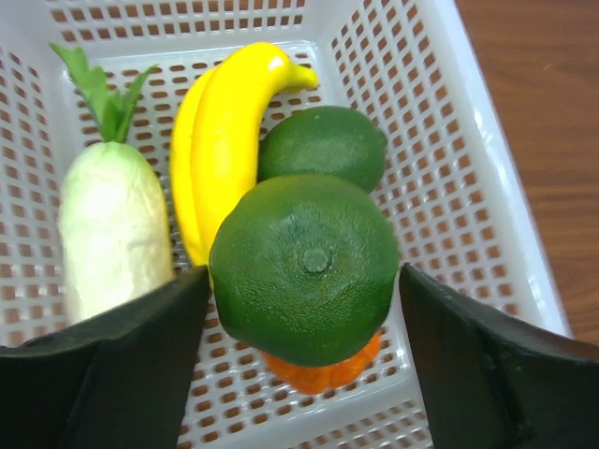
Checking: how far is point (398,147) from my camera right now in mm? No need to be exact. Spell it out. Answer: Two hundred forty-nine millimetres
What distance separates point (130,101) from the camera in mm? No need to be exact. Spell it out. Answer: Two hundred ten millimetres
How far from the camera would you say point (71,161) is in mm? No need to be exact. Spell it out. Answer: Two hundred twenty-nine millimetres
